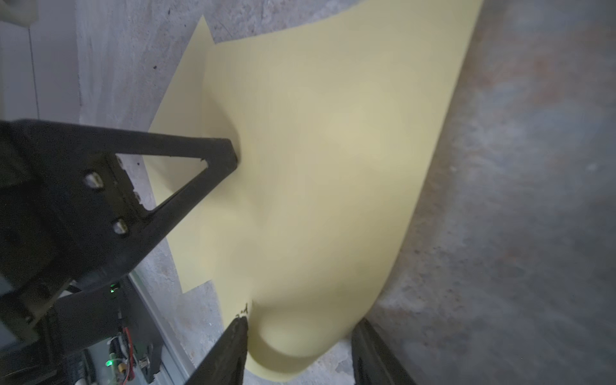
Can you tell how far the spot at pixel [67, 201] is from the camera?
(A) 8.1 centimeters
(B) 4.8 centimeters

A

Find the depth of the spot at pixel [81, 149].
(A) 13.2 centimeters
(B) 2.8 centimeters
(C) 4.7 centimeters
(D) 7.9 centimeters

D

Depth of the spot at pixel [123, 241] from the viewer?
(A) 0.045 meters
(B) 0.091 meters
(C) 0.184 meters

B

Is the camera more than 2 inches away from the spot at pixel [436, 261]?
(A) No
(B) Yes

B

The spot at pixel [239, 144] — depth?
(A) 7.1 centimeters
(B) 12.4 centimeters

B

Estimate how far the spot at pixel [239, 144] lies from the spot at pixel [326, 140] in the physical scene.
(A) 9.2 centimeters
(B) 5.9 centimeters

B

